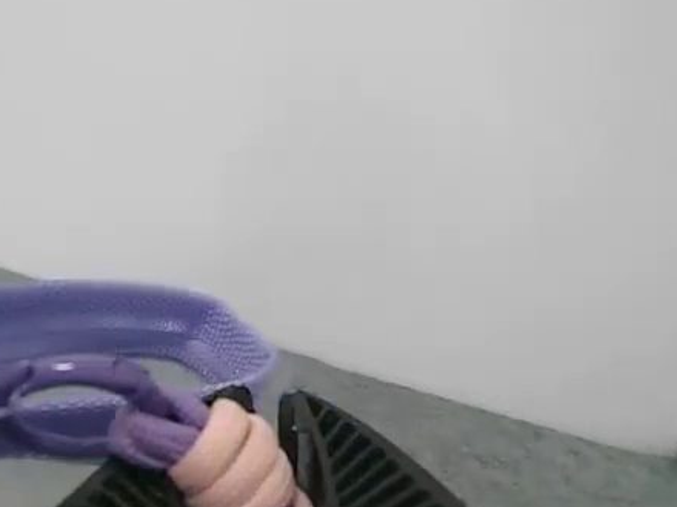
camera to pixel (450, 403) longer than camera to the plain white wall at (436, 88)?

yes

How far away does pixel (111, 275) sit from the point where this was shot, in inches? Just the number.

20.5

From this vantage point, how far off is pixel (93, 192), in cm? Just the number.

49.1

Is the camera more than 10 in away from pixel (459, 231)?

yes

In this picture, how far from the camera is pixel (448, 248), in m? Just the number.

0.538

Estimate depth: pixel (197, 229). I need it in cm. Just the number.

51.1

